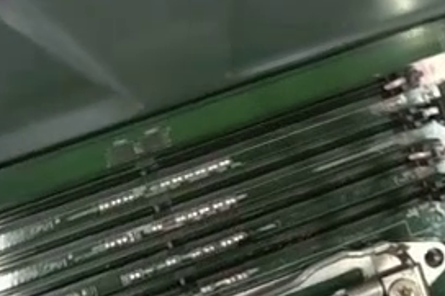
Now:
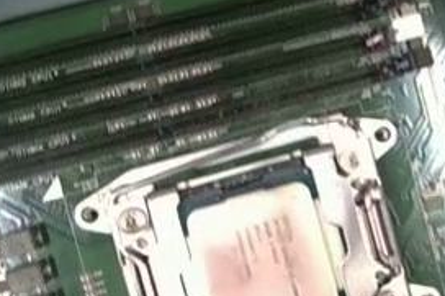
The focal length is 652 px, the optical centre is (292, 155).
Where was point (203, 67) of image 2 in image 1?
[225, 200]
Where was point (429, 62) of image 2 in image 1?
out of view
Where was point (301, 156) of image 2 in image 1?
[346, 295]
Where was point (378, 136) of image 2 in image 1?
[429, 260]
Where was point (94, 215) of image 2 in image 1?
out of view
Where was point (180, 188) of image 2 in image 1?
out of view
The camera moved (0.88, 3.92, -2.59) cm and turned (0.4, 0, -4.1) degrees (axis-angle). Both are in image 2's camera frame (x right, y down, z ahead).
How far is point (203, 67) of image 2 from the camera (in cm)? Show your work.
Same point in image 1: (225, 200)
Lens distortion: small
Corrected for the turn = (225, 200) rotated by (-0.4, 0, 4.1) degrees = (222, 200)
Parallax in y = 200 - 67 = 133 px
Pixels from centre = 200 - 155 = 45 px
Depth = (focal length × move down - pixels from centre × move ahead) / parallax = (652 × 3.92 - 45 × (-2.59)) / 133 = (2555.84 - (-116.55)) / 133 = 2672.39 / 133 = 20.1 cm
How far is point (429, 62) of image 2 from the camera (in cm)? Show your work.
Same point in image 1: out of view, so can't triangulate
Depth by eye ≈ 19.3 cm
